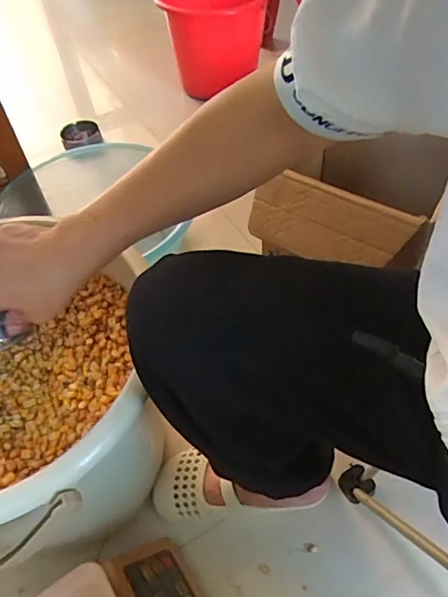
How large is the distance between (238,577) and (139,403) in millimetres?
327

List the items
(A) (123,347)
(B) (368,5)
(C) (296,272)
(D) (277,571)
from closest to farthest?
(B) (368,5) < (C) (296,272) < (A) (123,347) < (D) (277,571)

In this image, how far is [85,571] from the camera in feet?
1.677

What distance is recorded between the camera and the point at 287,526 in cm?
65.3

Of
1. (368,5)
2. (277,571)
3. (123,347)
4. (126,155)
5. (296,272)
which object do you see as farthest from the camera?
(126,155)

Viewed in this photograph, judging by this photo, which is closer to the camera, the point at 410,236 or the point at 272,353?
the point at 272,353

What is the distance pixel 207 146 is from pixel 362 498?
50.9 centimetres

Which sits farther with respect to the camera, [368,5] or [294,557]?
[294,557]

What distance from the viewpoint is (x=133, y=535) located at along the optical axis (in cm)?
64.7

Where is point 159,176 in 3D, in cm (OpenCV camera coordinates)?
(-5.1, -9.6, 38.0)

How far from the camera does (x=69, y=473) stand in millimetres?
395

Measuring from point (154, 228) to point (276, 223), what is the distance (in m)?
0.224

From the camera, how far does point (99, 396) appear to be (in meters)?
0.492

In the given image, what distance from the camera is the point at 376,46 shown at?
0.270 metres

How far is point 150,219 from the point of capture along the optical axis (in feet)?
1.290

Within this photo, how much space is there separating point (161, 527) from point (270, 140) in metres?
0.532

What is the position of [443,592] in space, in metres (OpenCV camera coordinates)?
(0.273, 0.365, 0.599)

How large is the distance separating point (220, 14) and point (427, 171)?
0.710 meters

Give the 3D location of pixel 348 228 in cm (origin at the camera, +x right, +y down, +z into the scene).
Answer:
(14.4, -8.1, 55.3)

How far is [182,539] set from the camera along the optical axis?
0.646m

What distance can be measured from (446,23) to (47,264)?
0.333 meters

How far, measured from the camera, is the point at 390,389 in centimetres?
38.9

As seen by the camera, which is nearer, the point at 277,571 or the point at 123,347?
the point at 123,347
